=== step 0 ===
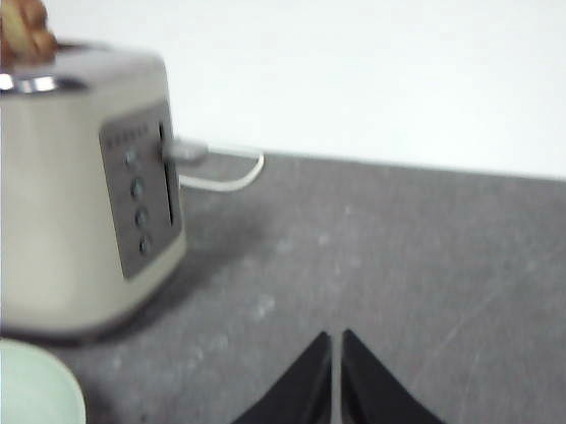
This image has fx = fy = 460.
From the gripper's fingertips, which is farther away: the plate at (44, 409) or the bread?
the bread
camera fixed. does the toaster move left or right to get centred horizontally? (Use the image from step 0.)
right
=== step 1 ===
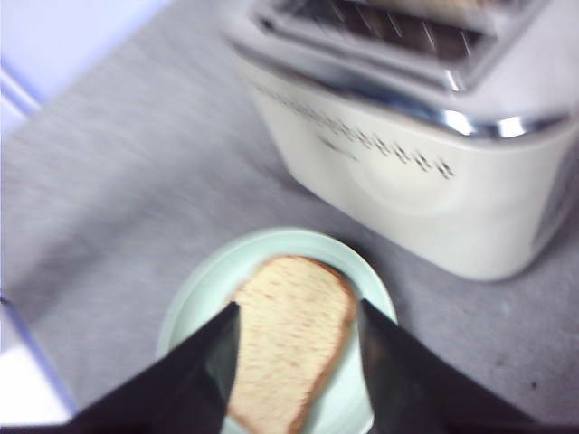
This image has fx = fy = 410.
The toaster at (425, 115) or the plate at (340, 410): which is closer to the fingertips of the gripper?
the toaster
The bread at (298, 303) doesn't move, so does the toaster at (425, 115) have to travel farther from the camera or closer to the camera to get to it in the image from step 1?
farther
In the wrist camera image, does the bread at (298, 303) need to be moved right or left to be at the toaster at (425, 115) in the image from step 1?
right
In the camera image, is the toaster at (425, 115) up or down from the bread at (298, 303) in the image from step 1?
up
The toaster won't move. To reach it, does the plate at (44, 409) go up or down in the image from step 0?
up
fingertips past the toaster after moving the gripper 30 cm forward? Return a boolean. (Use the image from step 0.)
true
